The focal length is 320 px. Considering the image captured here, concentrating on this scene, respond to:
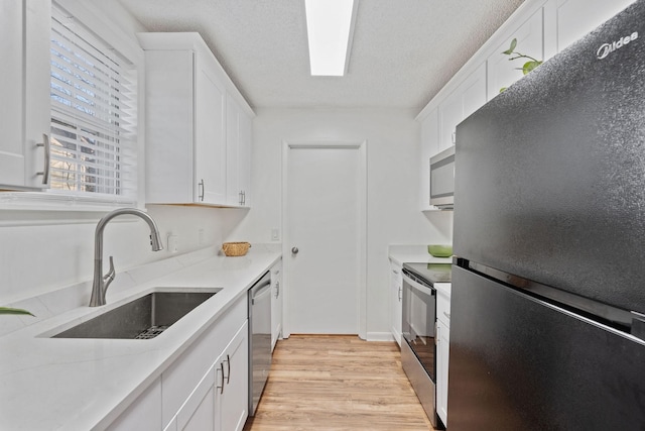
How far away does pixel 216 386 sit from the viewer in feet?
4.28

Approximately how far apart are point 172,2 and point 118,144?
0.78m

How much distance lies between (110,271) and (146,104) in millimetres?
967

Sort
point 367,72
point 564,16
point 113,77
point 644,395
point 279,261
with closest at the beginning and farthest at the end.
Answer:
point 644,395 < point 564,16 < point 113,77 < point 367,72 < point 279,261

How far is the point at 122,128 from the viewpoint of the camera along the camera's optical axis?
5.57ft

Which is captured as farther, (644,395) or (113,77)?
(113,77)

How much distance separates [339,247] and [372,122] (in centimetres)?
131

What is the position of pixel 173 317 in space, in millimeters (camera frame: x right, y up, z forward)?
(-753, -515, 1641)

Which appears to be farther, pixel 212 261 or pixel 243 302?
pixel 212 261

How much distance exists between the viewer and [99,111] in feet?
4.99

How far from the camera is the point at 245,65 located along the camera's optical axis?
92.1 inches

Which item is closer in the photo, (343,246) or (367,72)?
(367,72)

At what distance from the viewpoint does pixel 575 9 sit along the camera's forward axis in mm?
1183

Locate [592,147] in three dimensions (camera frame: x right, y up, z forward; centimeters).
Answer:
(36, 9, 43)

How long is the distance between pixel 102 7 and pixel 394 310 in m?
2.96

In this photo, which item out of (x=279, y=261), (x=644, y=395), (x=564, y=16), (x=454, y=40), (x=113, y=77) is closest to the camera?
(x=644, y=395)

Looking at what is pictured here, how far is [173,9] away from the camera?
1.72m

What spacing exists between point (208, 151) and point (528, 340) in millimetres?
1909

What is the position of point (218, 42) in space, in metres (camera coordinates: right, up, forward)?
(-0.66, 1.09, 2.05)

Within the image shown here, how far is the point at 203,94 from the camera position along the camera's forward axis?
1911 mm

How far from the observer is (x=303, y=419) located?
77.4 inches

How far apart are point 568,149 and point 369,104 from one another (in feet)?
9.28

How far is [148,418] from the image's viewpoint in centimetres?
79
